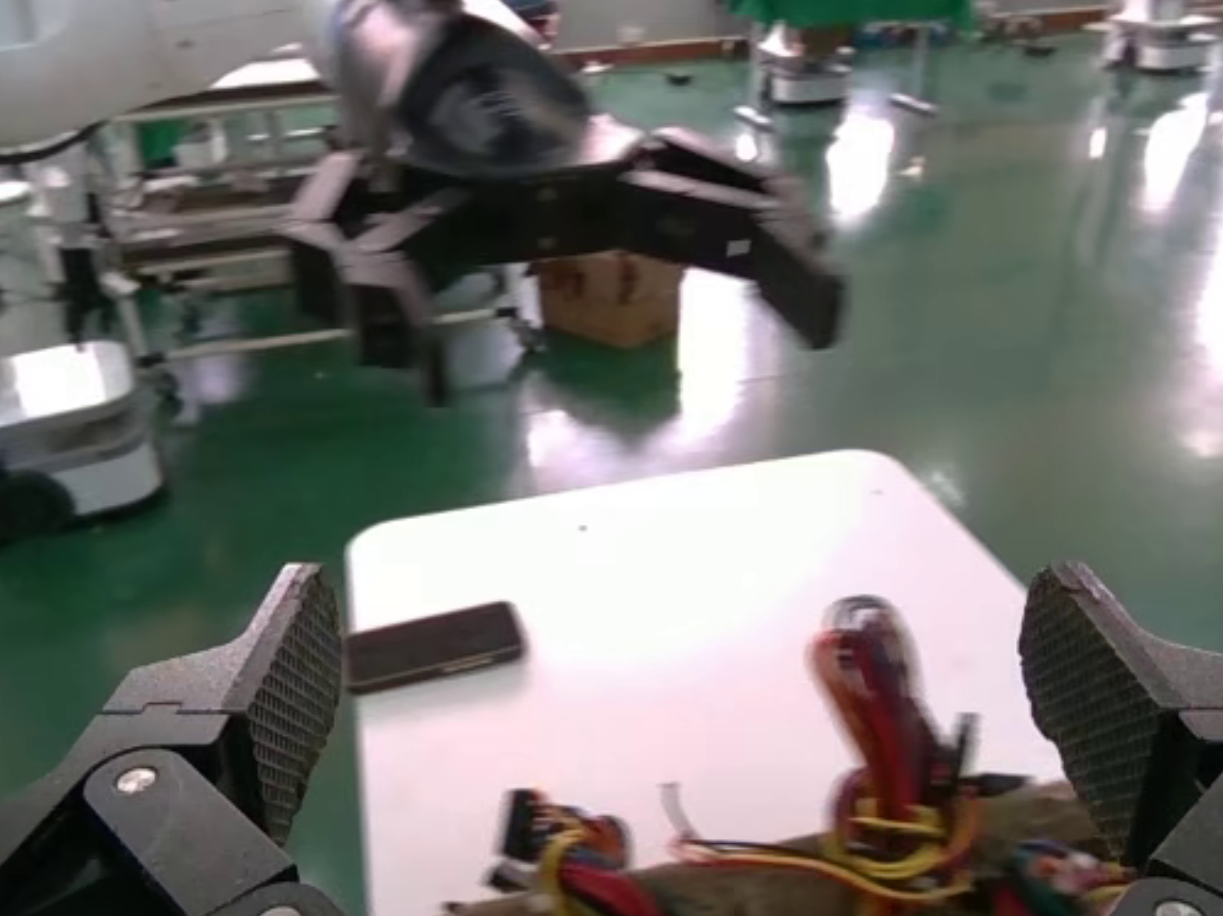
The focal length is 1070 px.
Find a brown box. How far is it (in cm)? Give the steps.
Pixel: (607, 293)
Opposite edges: (541, 300), (679, 300)
Apparent size = 679 - 541 = 138 px
Real size ~ 42.0 cm
Distance = focal length * real size / apparent size = 1070 * 42.0 / 138 = 325.7 cm
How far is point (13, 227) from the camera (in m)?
3.679
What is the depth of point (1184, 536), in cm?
233.6
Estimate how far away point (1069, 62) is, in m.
6.586
